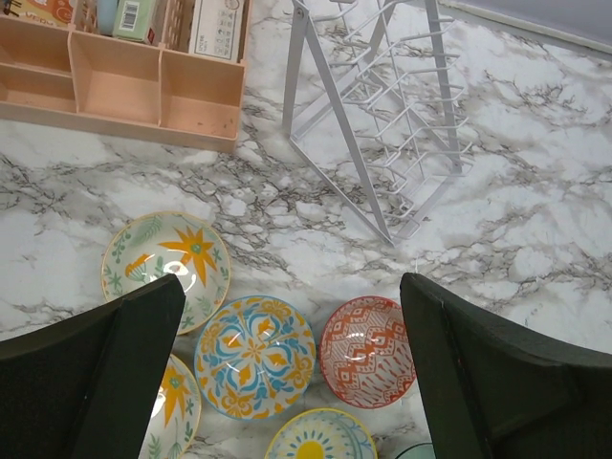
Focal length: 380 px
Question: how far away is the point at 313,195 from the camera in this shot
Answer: 47.1 cm.

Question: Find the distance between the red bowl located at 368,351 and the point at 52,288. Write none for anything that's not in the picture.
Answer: 35.4 cm.

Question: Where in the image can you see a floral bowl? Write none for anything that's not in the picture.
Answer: 255,357

